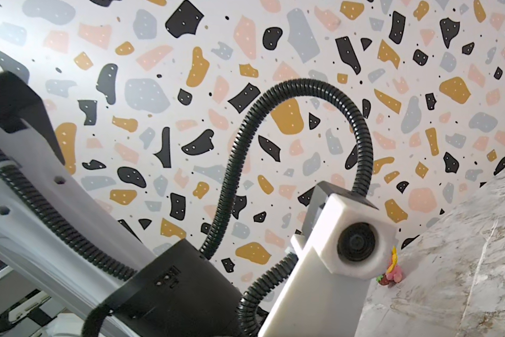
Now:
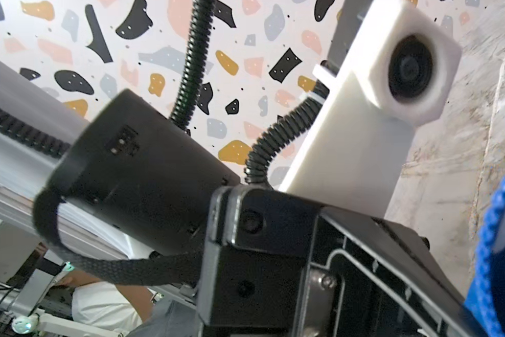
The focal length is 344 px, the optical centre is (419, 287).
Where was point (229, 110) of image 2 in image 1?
[256, 218]
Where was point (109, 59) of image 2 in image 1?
[168, 166]
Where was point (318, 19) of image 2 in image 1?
[347, 168]
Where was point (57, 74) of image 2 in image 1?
[120, 169]
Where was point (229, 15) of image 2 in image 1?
[277, 153]
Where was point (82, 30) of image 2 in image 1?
[154, 142]
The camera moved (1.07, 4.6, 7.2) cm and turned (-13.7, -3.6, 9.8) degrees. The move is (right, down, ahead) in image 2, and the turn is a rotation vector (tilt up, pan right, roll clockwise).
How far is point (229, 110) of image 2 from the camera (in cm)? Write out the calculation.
In image 1: (256, 218)
Lens distortion: small, but non-square pixels can throw off triangulation
Depth ≈ 56.2 cm
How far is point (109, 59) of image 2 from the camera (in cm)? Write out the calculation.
In image 1: (168, 166)
Lens distortion: small, but non-square pixels can throw off triangulation
Depth ≈ 49.5 cm
